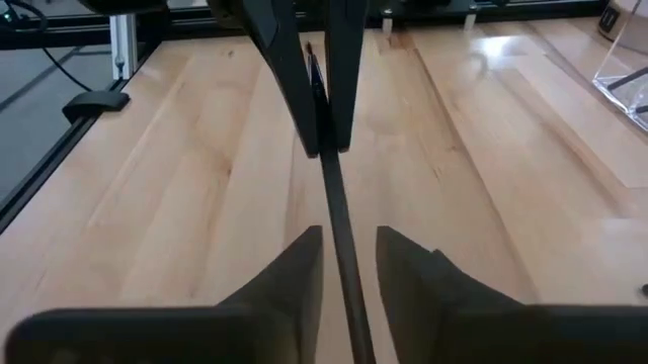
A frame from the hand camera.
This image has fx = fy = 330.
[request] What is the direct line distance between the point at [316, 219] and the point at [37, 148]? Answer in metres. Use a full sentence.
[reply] The point at [316, 219] and the point at [37, 148] are 0.268 metres apart.
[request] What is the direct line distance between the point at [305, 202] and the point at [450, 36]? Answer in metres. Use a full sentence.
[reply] The point at [305, 202] and the point at [450, 36] are 0.319 metres apart.
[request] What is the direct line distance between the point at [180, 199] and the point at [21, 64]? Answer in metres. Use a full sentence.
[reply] The point at [180, 199] and the point at [21, 64] are 0.389 metres apart.
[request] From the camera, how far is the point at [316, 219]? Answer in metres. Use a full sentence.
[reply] The distance from the camera to the point at [316, 219] is 0.216 metres.
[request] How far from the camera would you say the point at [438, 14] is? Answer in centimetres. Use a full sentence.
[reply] Relative to the camera, the point at [438, 14] sits at a depth of 41.7 centimetres.
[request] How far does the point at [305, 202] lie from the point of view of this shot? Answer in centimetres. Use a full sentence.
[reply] The camera sees the point at [305, 202] at a depth of 22.8 centimetres.
